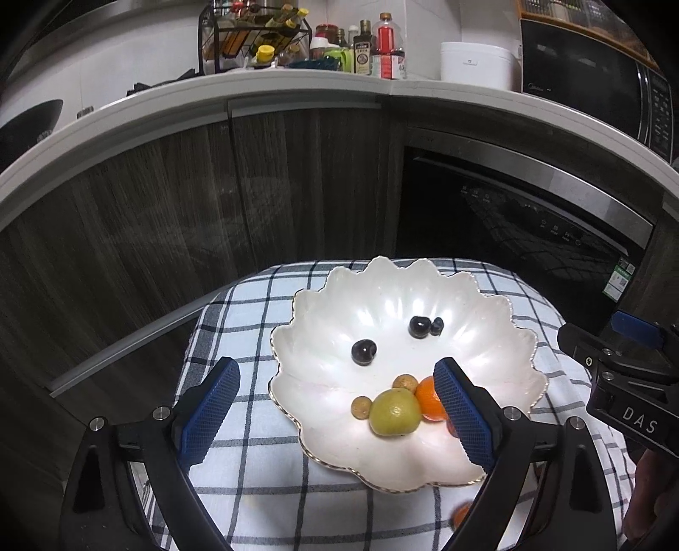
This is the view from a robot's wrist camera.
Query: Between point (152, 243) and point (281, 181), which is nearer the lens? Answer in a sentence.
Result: The nearer one is point (152, 243).
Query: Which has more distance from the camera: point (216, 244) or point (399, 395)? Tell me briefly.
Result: Point (216, 244), by depth.
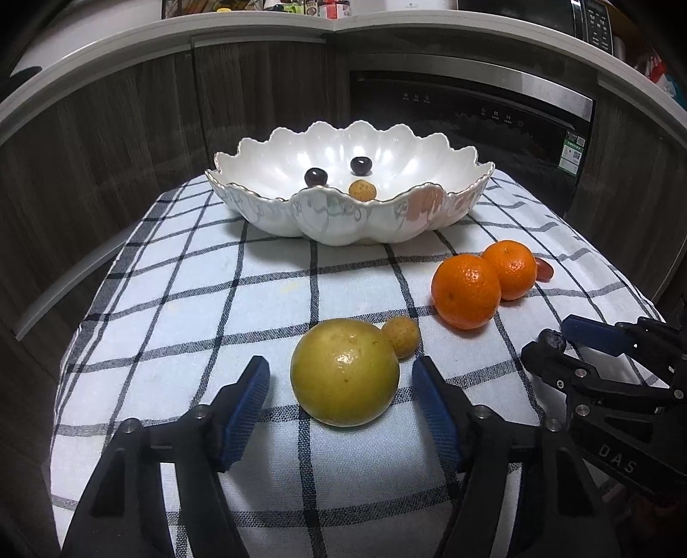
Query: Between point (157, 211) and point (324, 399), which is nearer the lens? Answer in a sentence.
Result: The nearer one is point (324, 399).
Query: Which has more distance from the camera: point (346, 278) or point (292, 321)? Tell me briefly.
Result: Point (346, 278), by depth.
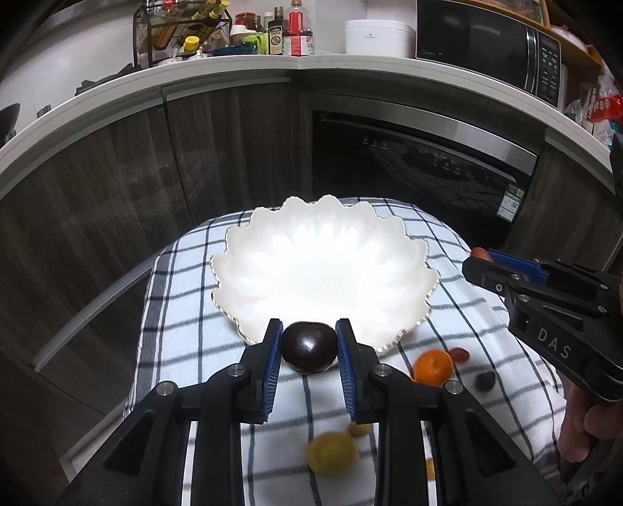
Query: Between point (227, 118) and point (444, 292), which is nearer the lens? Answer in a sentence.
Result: The nearer one is point (444, 292).
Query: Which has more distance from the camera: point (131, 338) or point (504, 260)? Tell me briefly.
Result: Point (131, 338), by depth.
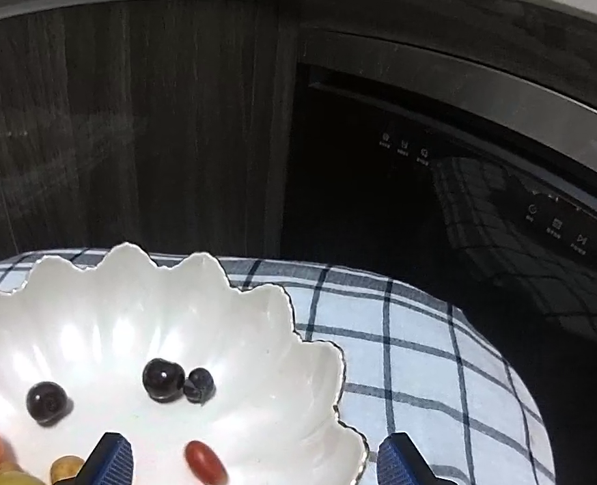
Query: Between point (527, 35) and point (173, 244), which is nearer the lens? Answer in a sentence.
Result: The nearer one is point (527, 35).
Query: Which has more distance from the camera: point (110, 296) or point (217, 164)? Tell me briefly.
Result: Point (217, 164), by depth.
